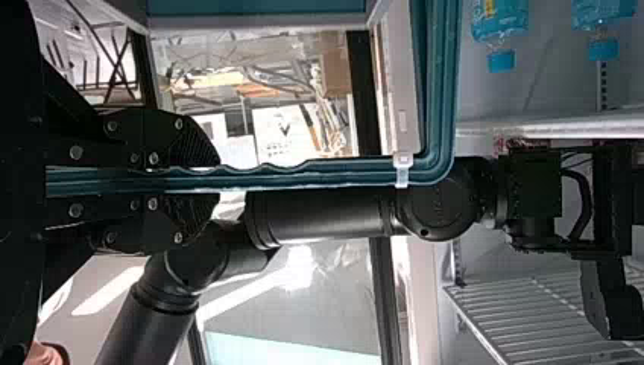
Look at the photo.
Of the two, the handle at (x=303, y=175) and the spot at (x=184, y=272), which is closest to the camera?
The handle at (x=303, y=175) is closer.
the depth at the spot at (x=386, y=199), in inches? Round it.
Depth: 12 in.
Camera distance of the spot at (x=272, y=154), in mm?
Roughly 1383 mm from the viewpoint.
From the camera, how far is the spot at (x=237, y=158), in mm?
Around 1389 mm.
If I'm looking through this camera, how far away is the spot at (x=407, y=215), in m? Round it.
0.29 m, roughly.
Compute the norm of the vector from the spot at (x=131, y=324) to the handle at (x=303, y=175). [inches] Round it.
Around 11 in.
